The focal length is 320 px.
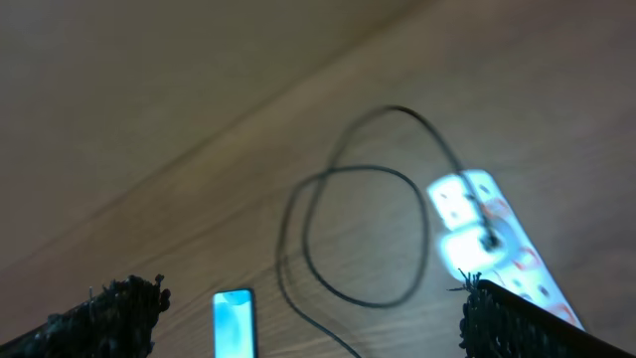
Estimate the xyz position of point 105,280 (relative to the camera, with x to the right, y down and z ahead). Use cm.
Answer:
(-42.8, 21.1, 65.4)

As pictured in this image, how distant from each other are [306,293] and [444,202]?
21.9 cm

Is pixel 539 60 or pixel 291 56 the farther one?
pixel 291 56

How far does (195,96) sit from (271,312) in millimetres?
345

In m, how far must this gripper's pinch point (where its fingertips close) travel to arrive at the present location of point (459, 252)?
0.259

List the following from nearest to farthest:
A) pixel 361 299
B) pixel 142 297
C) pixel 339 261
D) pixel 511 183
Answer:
pixel 142 297
pixel 511 183
pixel 361 299
pixel 339 261

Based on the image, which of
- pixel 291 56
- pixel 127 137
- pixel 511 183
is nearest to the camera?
pixel 511 183

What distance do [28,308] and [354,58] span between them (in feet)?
3.105

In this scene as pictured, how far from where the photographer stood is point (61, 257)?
75.9 centimetres

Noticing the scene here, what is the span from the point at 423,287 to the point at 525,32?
326mm

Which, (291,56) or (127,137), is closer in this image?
(291,56)

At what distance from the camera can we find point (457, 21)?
42.6cm

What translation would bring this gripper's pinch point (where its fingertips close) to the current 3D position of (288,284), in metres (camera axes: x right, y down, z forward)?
(-0.037, 0.116, 0.360)

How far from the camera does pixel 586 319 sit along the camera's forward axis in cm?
29.8

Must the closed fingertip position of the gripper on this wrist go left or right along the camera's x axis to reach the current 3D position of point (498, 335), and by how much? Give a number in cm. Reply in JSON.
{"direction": "right", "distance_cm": 4.6}

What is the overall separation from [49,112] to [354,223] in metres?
0.459

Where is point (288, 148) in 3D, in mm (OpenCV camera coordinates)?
(-42, -46, 511)

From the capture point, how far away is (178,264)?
567mm

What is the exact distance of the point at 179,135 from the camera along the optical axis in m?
0.575

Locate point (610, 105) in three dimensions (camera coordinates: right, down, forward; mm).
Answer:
(302, -73, 326)

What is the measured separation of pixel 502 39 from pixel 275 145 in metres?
0.343

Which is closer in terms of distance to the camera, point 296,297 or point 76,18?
point 76,18

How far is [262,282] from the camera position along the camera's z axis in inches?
18.73

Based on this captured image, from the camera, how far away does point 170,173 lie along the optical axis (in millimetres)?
636

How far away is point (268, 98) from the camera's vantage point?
55.0cm

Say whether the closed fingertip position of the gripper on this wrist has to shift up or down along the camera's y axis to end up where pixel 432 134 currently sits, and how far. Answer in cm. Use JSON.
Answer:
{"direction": "up", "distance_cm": 8.9}

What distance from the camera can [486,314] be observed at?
86mm
